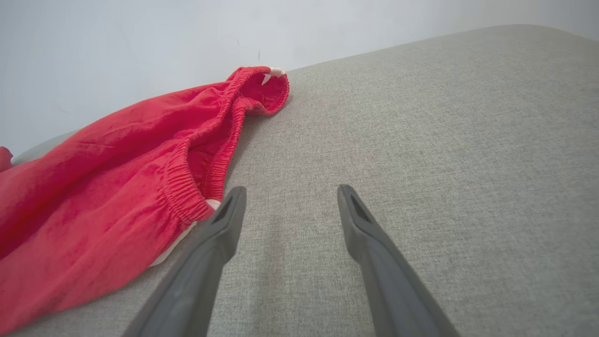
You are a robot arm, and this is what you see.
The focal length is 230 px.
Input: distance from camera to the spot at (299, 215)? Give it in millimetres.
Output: Roughly 147 mm.
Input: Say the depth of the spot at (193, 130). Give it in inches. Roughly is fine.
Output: Close to 7 in.
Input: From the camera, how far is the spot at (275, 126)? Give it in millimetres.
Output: Roughly 224 mm.
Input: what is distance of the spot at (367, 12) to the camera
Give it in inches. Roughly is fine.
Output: Estimated at 18 in.
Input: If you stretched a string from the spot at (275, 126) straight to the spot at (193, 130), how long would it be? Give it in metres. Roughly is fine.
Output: It's about 0.07 m.
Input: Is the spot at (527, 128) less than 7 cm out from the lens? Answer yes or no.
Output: no
